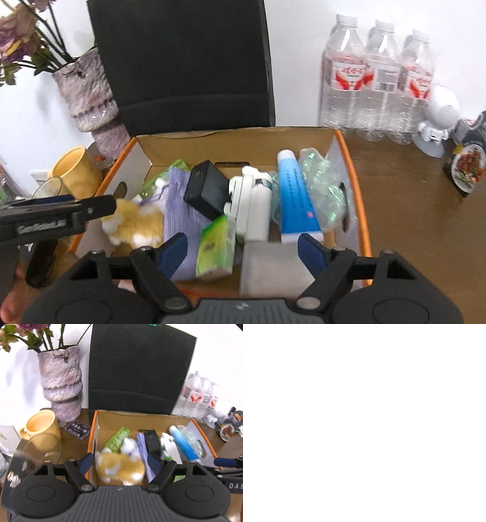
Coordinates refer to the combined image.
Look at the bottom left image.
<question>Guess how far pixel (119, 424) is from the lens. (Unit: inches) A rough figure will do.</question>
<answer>13 in.</answer>
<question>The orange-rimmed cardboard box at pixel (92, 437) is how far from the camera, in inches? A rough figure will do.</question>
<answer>9 in.</answer>
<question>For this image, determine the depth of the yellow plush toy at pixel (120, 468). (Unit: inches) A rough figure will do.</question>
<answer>8 in.</answer>
